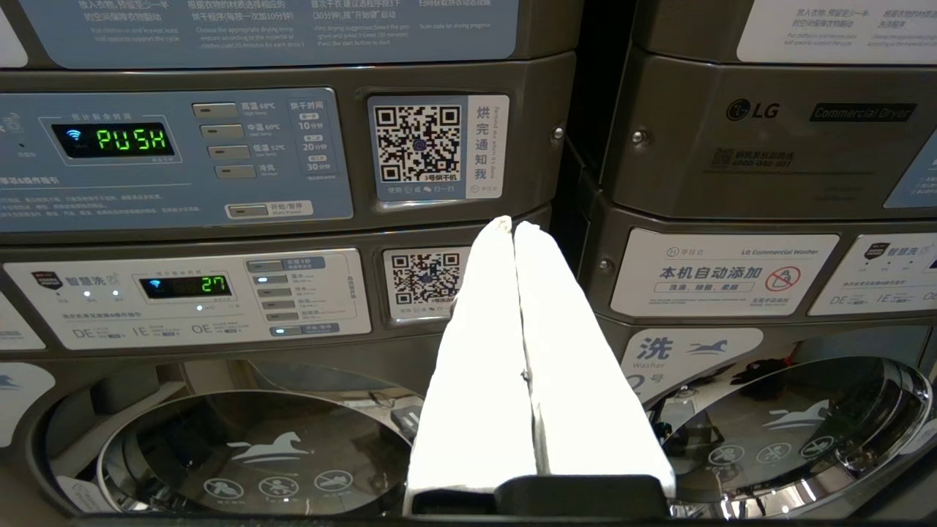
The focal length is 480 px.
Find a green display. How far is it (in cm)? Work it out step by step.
Position in the image: (132, 139)
Endpoints: (59, 141), (169, 139)
Size in the image = sqrt((169 - 59)**2 + (141 - 139)**2) = 110 px
Actual size ~ 7.4 cm
Depth = focal length * actual size / size in the image = 480 * 7.4 / 110 = 32.3 cm
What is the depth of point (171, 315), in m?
0.433
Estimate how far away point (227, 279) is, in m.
0.410
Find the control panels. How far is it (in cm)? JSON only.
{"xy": [176, 157], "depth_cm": 33.4}
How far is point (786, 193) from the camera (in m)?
0.406
